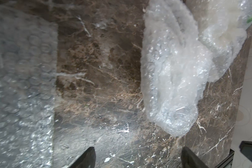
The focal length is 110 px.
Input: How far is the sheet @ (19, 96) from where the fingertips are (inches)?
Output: 5.7
